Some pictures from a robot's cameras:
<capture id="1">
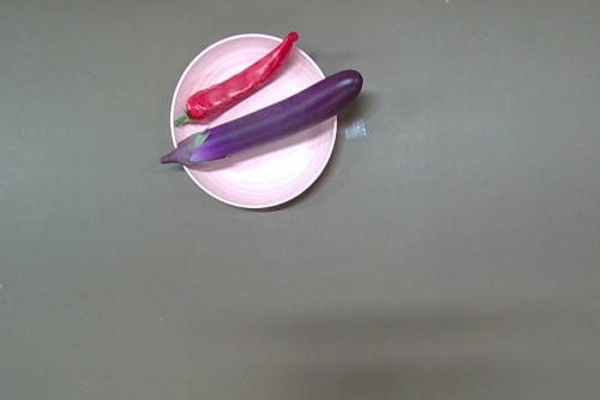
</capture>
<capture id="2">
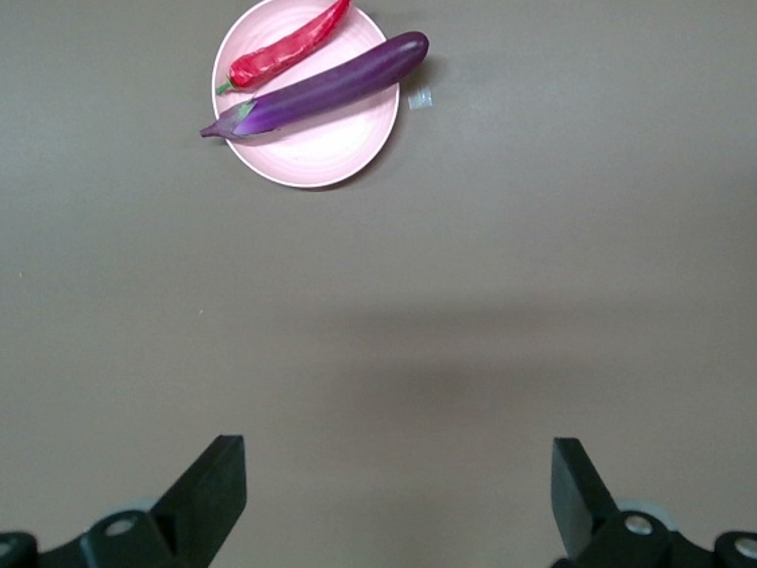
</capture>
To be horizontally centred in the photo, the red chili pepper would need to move right.
